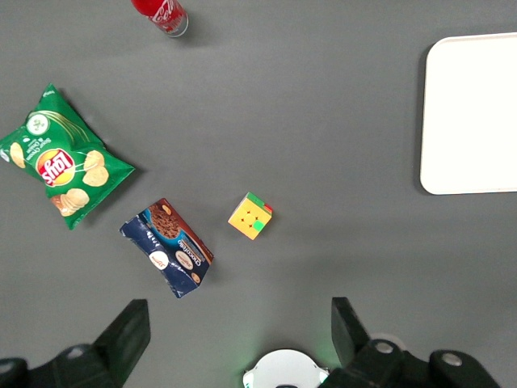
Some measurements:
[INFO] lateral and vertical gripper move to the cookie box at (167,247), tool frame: Left by 13.4 centimetres; down by 8.1 centimetres
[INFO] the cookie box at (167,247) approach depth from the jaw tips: 32.5 centimetres
